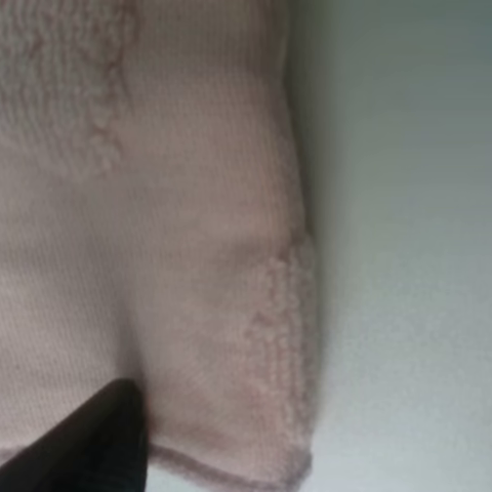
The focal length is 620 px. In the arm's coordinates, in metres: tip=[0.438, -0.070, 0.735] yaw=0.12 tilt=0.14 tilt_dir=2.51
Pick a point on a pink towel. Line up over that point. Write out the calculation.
Pink towel: at (149, 255)
Where the gripper would land: (337, 401)
Offset right in the picture ≈ -0.032 m
Offset up in the picture ≈ 0.032 m
Picture right, in the arm's axes = (cos(yaw), sin(yaw)) = (cos(0.12), sin(0.12)) = (0.993, 0.120)
Picture up, in the arm's axes = (-sin(yaw), cos(yaw)) = (-0.120, 0.993)
Move = offset right × picture right + offset up × picture up = -0.032 × (0.993, 0.120) + 0.032 × (-0.120, 0.993) = (-0.036, 0.028) m
Goal = tip + move = (0.438, -0.070) + (-0.036, 0.028) = (0.402, -0.042) m
Distance to move = √((-0.036)² + 0.028²) = 0.046 m
Already lined up (within 0.02 m)? 0.046 ≥ 0.02, so no
